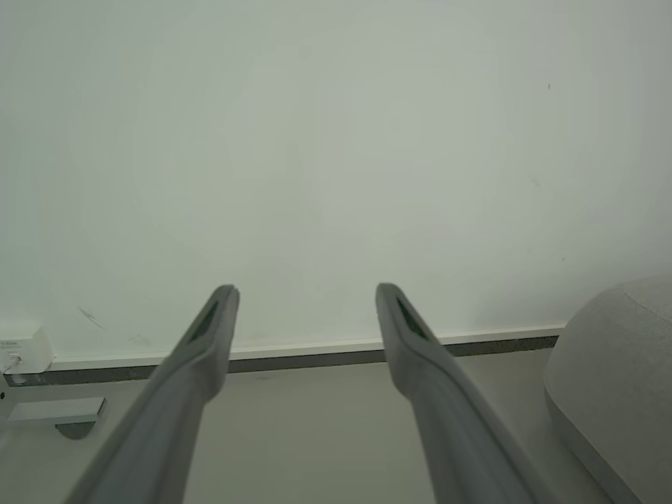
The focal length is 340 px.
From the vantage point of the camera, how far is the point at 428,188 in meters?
0.663

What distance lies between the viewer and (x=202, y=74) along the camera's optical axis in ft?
1.681

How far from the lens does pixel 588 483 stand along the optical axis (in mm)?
578

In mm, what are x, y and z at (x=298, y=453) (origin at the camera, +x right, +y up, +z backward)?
(-66, -366, -595)

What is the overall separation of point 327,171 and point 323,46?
0.623 feet

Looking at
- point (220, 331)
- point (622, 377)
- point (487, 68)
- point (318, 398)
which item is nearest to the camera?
point (220, 331)

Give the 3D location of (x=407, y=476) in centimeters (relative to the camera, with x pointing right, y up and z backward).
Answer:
(12.3, -38.3, -57.3)

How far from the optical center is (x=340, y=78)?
1.822ft

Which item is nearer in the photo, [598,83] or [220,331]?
[220,331]

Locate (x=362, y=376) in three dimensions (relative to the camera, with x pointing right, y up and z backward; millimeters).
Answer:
(62, -285, -776)

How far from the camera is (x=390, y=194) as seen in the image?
65.4cm

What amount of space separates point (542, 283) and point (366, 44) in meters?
0.636

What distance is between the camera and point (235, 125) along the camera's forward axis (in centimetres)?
55.1

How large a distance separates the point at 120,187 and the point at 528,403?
0.901m

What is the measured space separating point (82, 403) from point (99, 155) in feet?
1.461

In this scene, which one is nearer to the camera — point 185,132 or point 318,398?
point 185,132

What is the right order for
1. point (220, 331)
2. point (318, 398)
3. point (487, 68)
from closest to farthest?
point (220, 331) → point (487, 68) → point (318, 398)

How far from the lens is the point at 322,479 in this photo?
1.828ft

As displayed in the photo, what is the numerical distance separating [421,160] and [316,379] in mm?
506

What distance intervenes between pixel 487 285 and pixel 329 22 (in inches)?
23.76

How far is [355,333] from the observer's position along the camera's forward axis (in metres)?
0.778

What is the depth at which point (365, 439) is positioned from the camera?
63.3cm
